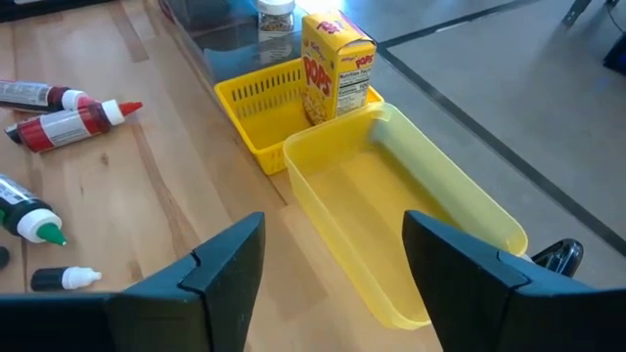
Up or down: which image direction moves the gripper away from the yellow box located at (x=337, y=59)?
down
Relative to the photo, should the yellow box located at (x=337, y=59) be pushed down or up so it arrives at the yellow-green tray located at (x=370, y=217)?
down
How should the gripper move laterally to line up with the yellow-green tray located at (x=370, y=217): to the right or to the left?
right
